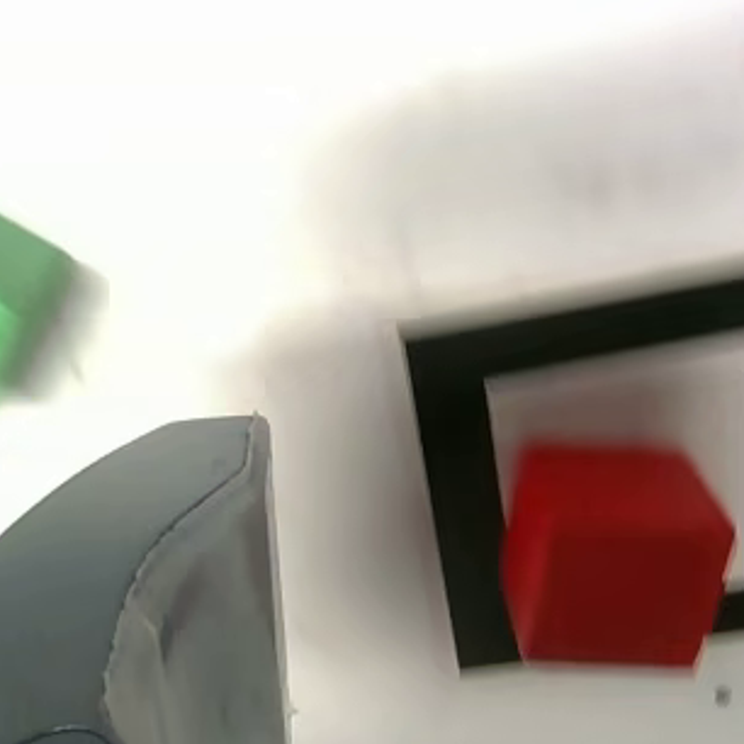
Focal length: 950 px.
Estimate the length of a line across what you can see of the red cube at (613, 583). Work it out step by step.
Actual size ≈ 5.3 cm
Opposite edges: (608, 665), (623, 447)
Size in pixels = √((623 − 608)² + (665 − 447)²) = 219 px
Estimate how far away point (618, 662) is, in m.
0.223
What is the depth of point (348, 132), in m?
0.204
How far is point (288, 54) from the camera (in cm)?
19.7
